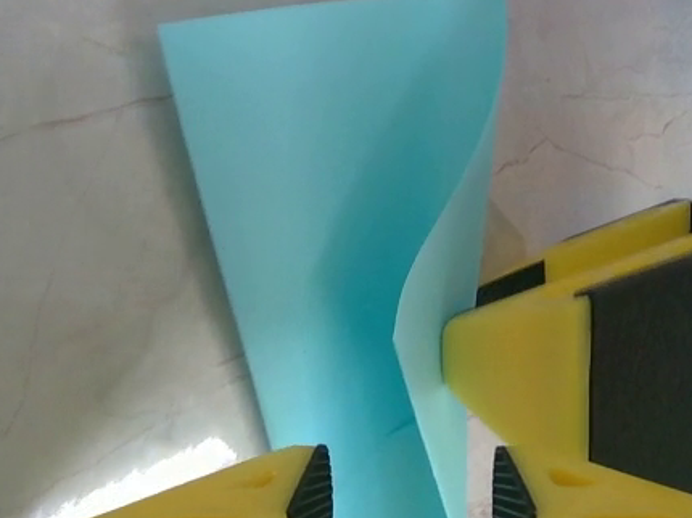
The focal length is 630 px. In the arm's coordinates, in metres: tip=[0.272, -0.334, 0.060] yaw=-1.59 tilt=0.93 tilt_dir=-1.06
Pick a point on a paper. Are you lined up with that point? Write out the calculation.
Paper: pixel (338, 119)
Where the gripper would land if it went straight down: (246, 419)
Gap right in the image ≈ 0.021 m
Gap up in the image ≈ 0.058 m
Image right, in the arm's axes = (cos(yaw), sin(yaw)) = (cos(-1.59), sin(-1.59)) = (-0.019, -1.000)
Image up, in the arm's axes = (-sin(yaw), cos(yaw)) = (1.000, -0.019)
Move = gap right × image right + gap up × image up = 0.021 × (-0.019, -1.000) + 0.058 × (1.000, -0.019) = (0.058, -0.022) m
Goal = tip + move = (0.272, -0.334) + (0.058, -0.022) = (0.330, -0.356) m
Distance to move = √(0.058² + (-0.022)²) = 0.062 m
Lined up (within 0.02 m)? 0.062 ≥ 0.02, so no
